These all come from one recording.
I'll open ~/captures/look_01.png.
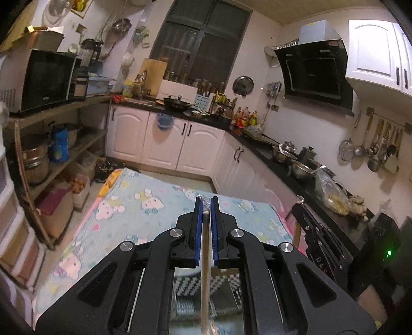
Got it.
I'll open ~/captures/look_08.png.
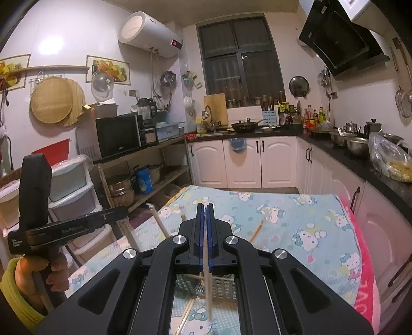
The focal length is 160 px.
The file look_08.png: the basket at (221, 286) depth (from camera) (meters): 0.23
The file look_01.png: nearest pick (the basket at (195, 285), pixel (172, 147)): basket at (195, 285)
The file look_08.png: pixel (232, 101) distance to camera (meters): 2.12
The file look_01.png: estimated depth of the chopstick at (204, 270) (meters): 0.10
